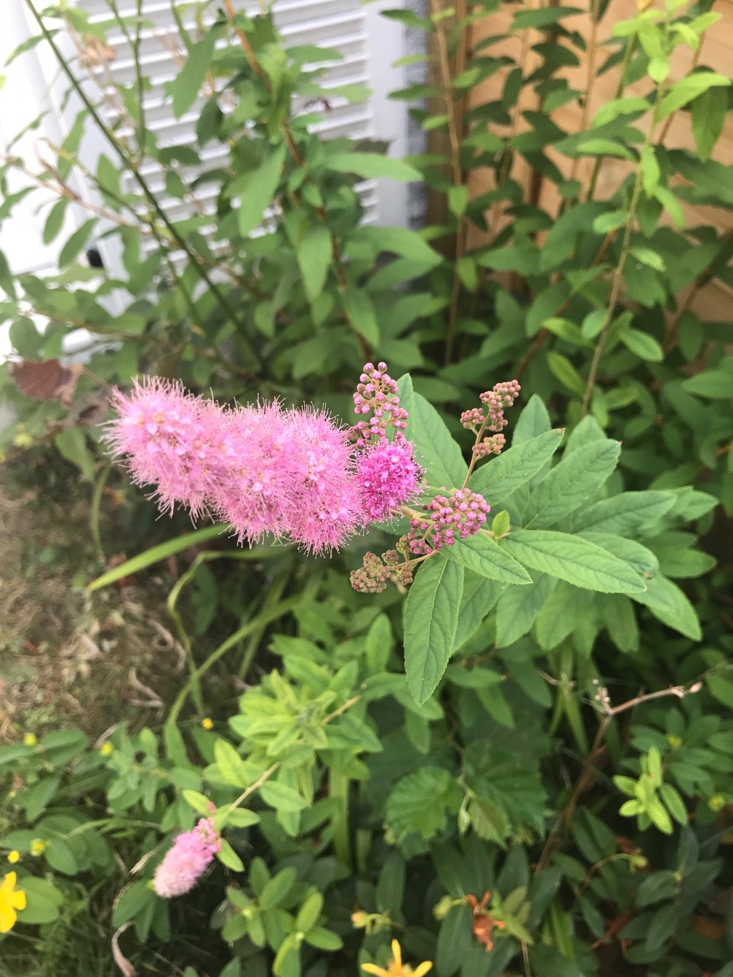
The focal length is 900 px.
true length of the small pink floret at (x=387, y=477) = 2.4 cm
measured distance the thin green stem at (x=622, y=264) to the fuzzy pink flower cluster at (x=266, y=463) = 24.9 cm
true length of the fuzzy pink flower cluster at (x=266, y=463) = 8.5 cm
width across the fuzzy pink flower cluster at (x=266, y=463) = 3.8 cm
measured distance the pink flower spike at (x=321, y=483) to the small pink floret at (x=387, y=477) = 1.9 cm
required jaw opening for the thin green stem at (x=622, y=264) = 0.3 cm
